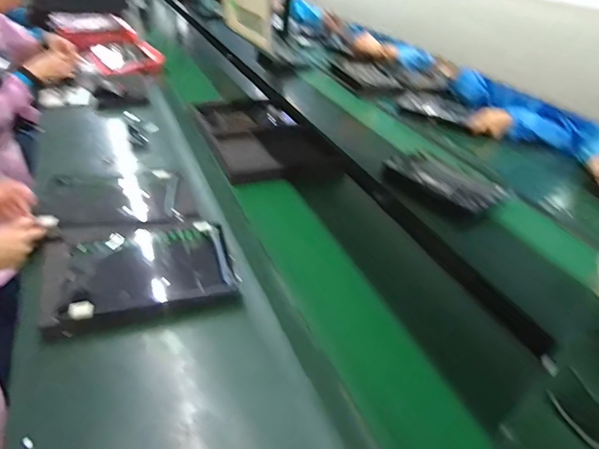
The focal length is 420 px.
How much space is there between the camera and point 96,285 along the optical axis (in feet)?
2.047

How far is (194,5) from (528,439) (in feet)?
7.319

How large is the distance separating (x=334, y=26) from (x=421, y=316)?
5.189ft

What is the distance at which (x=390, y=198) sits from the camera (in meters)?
0.954

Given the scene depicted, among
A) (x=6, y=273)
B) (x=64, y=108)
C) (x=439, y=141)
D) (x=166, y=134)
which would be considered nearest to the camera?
(x=6, y=273)

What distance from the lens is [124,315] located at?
0.614 metres

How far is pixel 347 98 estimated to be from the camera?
158.7 centimetres

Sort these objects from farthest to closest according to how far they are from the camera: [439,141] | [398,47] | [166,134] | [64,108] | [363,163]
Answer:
[398,47] > [363,163] > [439,141] > [64,108] > [166,134]

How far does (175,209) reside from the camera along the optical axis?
2.564 ft

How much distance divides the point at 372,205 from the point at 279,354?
0.464 metres

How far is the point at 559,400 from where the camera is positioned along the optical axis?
21.6cm

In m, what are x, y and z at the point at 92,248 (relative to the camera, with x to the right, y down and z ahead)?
(-0.338, 0.039, 0.675)

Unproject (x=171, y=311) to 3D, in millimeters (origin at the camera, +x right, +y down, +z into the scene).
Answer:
(-192, 131, 627)

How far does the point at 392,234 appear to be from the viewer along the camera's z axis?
3.132ft

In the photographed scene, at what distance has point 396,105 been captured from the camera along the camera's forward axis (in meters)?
1.483

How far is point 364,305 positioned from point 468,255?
0.809 feet

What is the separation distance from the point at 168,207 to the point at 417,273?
1.753ft

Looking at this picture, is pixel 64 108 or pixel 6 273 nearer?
pixel 6 273

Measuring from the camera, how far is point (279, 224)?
1001mm

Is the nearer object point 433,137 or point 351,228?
point 351,228

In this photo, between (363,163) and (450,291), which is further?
(363,163)

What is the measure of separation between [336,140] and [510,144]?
613 mm

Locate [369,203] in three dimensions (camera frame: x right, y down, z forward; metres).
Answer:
(0.158, -0.047, 0.967)
